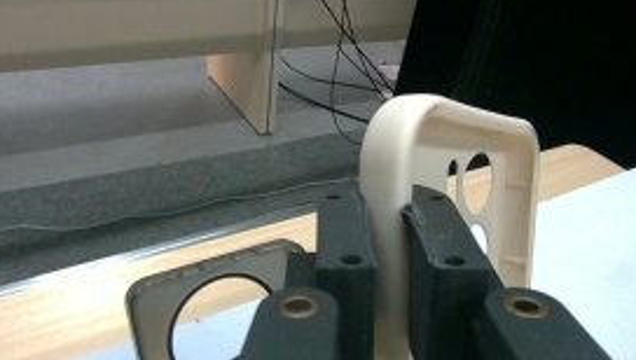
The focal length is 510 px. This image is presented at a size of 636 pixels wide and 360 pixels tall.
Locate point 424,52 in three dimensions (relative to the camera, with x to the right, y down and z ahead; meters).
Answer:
(0.332, -0.396, 1.576)

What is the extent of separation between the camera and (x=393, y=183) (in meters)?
0.106

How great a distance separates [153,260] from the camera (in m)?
0.448

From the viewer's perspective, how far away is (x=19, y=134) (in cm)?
179.3

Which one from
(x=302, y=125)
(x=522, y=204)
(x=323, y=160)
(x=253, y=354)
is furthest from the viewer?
(x=302, y=125)

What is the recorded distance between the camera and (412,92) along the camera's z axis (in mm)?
1667

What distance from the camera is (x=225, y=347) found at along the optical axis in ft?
1.152

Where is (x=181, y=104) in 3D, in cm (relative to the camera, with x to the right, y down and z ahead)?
(-55.1, -30.7, 208.7)

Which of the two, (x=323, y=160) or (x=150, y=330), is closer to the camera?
(x=150, y=330)

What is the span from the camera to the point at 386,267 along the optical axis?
0.100 metres

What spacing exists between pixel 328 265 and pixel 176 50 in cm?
166.3

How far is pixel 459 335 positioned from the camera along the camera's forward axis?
0.078 metres

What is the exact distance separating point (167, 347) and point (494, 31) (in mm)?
1423

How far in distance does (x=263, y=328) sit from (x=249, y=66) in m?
1.895

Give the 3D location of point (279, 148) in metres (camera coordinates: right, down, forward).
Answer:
(-0.140, -0.115, 1.883)

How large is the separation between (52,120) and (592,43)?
1778mm

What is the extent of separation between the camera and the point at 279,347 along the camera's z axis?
62 mm

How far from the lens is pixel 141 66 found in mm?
2331

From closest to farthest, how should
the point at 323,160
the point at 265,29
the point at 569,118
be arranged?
the point at 569,118 → the point at 265,29 → the point at 323,160

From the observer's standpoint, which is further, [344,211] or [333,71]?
[333,71]

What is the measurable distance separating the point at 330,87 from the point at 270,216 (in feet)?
3.207

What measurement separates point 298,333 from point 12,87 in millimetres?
2371

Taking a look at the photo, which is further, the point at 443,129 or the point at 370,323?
the point at 443,129
